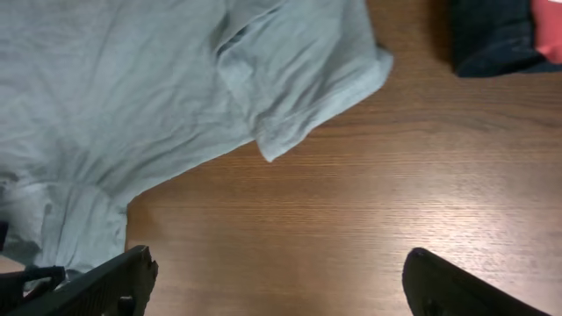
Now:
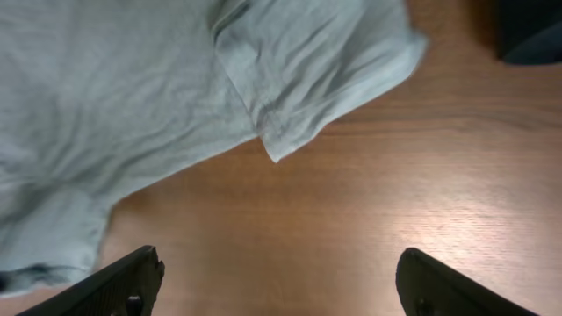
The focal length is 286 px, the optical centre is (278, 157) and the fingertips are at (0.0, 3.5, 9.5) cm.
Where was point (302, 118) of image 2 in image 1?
[291, 123]
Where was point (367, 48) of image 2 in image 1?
[343, 65]
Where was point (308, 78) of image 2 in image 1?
[296, 90]
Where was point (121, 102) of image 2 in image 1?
[135, 112]
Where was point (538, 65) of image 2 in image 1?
[485, 77]
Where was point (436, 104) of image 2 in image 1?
[405, 110]
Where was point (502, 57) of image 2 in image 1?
[455, 71]
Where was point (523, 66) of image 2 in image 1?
[474, 78]
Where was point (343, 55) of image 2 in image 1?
[324, 71]
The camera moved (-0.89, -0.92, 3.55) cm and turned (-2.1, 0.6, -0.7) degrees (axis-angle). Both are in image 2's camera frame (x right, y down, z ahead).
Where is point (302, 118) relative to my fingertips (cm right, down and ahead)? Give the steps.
In image 1: (291, 123)
Lens distortion: small
Corrected for the turn = (291, 123) rotated by (2.1, -0.6, 0.7) degrees = (289, 112)
Parallax in x = 289 − 302 = -13 px
Pixels from centre = 289 − 278 = 11 px
Depth = (focal length × move right − pixels from centre × move ahead) / parallax = (286 × (-0.89) − 11 × 3.55) / (-13) = (-254.54 − 39.05) / (-13) = -293.59 / (-13) = 22.6 cm
Right of the camera = (x − centre x) × depth / focal length = (302 − 278) × 22.6 / 286 = 1.9 cm
Down from the camera = (y − centre y) × depth / focal length = (118 − 157) × 22.6 / 286 = -3.1 cm
Offset = (right, down, depth) − fingertips = (1.9, -3.1, 22.6) − (0.0, 3.5, 9.5) = (1.9, -6.6, 13.1) cm
Between the fingers? no
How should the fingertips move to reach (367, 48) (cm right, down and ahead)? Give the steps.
In image 1: (343, 65)
Lens distortion: small
Corrected for the turn = (343, 65) rotated by (2.1, -0.6, 0.7) degrees = (342, 54)
Parallax in x = 342 − 367 = -25 px
Pixels from centre = 342 − 278 = 64 px
Depth = (focal length × move right − pixels from centre × move ahead) / parallax = (286 × (-0.89) − 64 × 3.55) / (-25) = (-254.54 − 227.2) / (-25) = -481.74 / (-25) = 19.3 cm
Right of the camera = (x − centre x) × depth / focal length = (367 − 278) × 19.3 / 286 = 6.0 cm
Down from the camera = (y − centre y) × depth / focal length = (48 − 157) × 19.3 / 286 = -7.4 cm
Offset = (right, down, depth) − fingertips = (6.0, -7.4, 19.3) − (0.0, 3.5, 9.5) = (6.0, -10.9, 9.8) cm
Between the fingers? no
